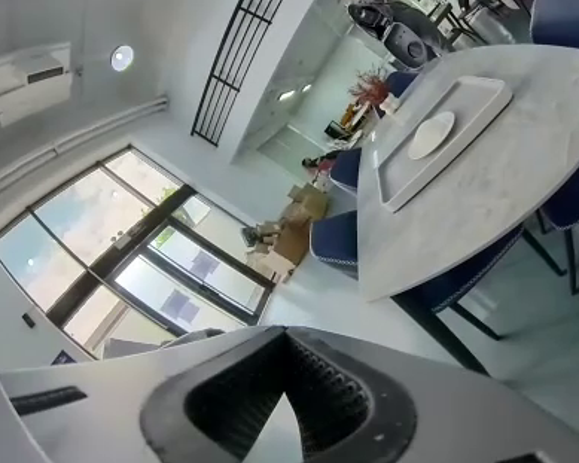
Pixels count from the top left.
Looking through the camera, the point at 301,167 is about 6309 millimeters away.
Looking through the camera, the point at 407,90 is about 1023 millimeters away.
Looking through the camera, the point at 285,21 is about 3110 millimeters away.
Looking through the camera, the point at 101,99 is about 3603 millimeters away.
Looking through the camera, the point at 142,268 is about 3453 millimeters away.
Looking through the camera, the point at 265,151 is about 6044 millimeters away.
